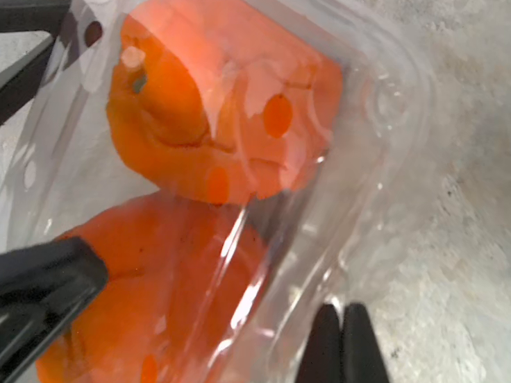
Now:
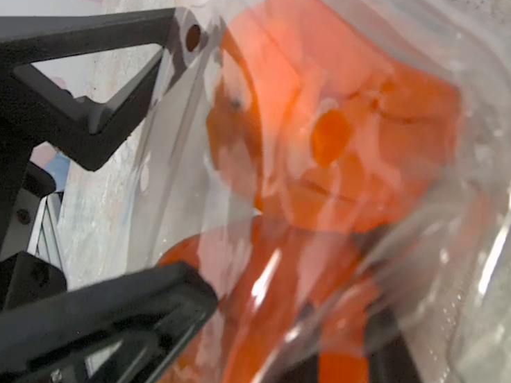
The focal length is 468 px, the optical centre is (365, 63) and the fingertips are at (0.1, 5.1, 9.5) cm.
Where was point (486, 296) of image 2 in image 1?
[356, 255]
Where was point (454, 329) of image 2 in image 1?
[330, 284]
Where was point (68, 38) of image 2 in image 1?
out of view
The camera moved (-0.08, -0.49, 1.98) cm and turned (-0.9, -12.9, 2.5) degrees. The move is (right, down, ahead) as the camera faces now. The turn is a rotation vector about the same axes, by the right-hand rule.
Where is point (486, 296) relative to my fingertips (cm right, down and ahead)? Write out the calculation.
Match in image 1: (356, 255)
Lens distortion: small
Corrected for the turn = (356, 255) rotated by (0.9, 12.9, -2.5) degrees = (471, 249)
Parallax in y = 249 − 296 = -47 px
Pixels from centre = 249 − 63 = 186 px
Depth = (focal length × move down − pixels from centre × move ahead) ÷ parallax = (468 × (-0.49) − 186 × 1.98) ÷ (-47) = (-229.32 − 368.28) ÷ (-47) = -597.6 ÷ (-47) = 12.7 cm
Right of the camera ≈ 3.3 cm
Down from the camera ≈ 5.9 cm
Offset = (right, down, depth) − fingertips = (3.3, 5.9, 12.7) − (0.1, 5.1, 9.5) = (3.2, 0.8, 3.2) cm
Would the fingertips close on that exact spot? no
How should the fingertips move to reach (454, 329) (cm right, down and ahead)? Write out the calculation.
Match in image 1: (330, 284)
Lens distortion: small
Corrected for the turn = (330, 284) rotated by (0.9, 12.9, -2.5) degrees = (445, 276)
Parallax in y = 276 − 329 = -53 px
Pixels from centre = 276 − 63 = 213 px
Depth = (focal length × move down − pixels from centre × move ahead) ÷ parallax = (468 × (-0.49) − 213 × 1.98) ÷ (-53) = (-229.32 − 421.74) ÷ (-53) = -651.06 ÷ (-53) = 12.3 cm
Right of the camera ≈ 2.3 cm
Down from the camera ≈ 6.5 cm
Offset = (right, down, depth) − fingertips = (2.3, 6.5, 12.3) − (0.1, 5.1, 9.5) = (2.2, 1.4, 2.8) cm
Would the fingertips close on that exact spot? no
